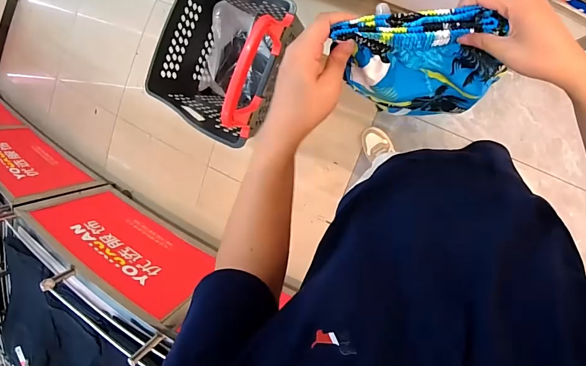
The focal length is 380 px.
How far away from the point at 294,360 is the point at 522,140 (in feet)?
4.371

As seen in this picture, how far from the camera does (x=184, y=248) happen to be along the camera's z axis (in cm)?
150.6

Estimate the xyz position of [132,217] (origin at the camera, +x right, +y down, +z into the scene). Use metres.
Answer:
(-0.697, 0.161, 1.542)

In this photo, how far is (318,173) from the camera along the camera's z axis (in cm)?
148.3

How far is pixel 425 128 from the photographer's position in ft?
4.396

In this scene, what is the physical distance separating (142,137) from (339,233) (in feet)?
4.952

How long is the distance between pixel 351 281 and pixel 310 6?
1504 mm

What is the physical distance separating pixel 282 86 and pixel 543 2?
0.259 metres

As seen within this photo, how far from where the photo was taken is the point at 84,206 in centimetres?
141.6

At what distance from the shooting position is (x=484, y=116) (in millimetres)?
1262

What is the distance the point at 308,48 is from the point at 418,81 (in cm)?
15.0

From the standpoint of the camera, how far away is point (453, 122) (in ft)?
4.233

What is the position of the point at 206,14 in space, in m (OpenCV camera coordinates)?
(-0.320, -0.555, 1.195)

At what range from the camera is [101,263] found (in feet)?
3.726

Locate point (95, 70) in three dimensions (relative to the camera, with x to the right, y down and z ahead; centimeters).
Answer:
(-108.5, -54.0, 177.7)

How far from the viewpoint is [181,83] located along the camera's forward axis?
1.248 meters

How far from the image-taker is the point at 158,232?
5.004 ft
